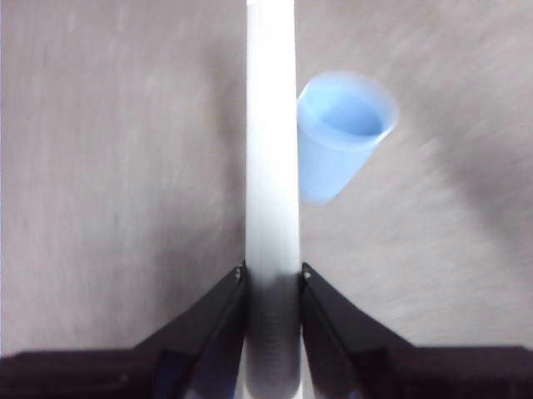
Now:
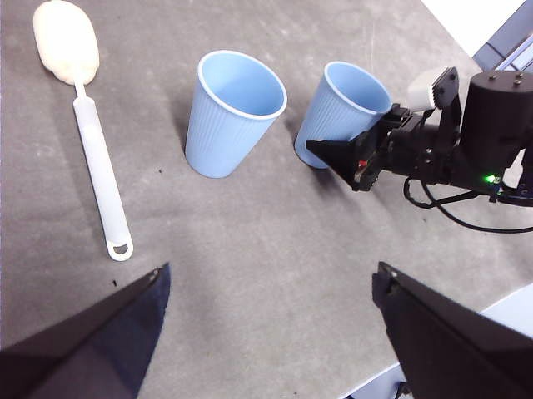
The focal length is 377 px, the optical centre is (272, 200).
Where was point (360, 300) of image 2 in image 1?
hidden
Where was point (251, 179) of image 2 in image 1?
[360, 206]
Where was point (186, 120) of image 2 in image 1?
hidden
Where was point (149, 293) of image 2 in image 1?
on the gripper
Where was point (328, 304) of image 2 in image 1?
hidden
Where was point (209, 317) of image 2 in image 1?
hidden
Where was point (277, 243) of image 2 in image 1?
[387, 275]
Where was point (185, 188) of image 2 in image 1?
hidden
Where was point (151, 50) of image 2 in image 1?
hidden
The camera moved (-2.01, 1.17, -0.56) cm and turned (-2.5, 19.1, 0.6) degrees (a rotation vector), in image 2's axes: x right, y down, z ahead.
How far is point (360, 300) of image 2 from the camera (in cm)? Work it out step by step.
Same point in image 1: hidden, so can't triangulate
Estimated depth ≈ 39.1 cm
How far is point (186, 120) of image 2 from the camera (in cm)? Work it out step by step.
Same point in image 1: hidden, so can't triangulate
Estimated depth ≈ 42.8 cm
